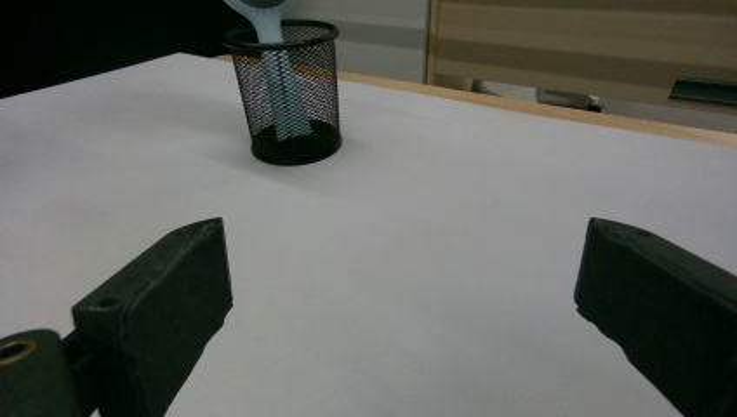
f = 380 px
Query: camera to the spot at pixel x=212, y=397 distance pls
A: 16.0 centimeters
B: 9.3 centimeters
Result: A
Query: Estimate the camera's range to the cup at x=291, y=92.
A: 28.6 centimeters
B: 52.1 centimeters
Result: A
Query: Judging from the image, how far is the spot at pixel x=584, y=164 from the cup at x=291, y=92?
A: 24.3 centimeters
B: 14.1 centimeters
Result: A
